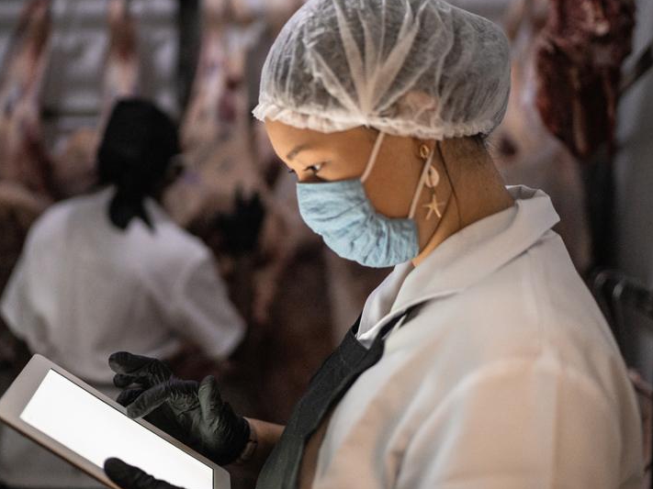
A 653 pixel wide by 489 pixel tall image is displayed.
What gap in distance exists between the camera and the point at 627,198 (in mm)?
2507

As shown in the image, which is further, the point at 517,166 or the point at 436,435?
the point at 517,166

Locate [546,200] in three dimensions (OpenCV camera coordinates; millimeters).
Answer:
(308, -62, 1122)

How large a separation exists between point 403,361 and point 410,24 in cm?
43

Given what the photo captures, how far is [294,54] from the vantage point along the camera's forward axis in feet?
3.48

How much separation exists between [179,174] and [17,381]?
1.98 m

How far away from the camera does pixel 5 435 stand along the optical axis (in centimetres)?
277

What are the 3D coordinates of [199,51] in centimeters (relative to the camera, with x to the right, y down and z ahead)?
(-51, -78, 325)

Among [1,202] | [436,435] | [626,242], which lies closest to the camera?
[436,435]

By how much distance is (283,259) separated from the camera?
2882 millimetres

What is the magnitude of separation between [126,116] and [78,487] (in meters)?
1.25

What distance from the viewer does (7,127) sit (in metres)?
3.15

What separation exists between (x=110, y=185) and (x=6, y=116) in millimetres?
670

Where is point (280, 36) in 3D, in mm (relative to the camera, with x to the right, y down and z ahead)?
(-63, -284, 1094)

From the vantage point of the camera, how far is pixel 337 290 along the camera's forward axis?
9.18 feet

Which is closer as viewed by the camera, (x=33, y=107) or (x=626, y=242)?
(x=626, y=242)

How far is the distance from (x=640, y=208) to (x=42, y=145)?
2.20 m

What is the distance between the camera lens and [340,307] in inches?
110

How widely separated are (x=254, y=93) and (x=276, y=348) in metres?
1.04

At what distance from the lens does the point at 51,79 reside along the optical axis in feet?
11.3

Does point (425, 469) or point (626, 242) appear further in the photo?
point (626, 242)

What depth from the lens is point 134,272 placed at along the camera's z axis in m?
2.67

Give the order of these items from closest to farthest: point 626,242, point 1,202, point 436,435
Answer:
point 436,435, point 626,242, point 1,202
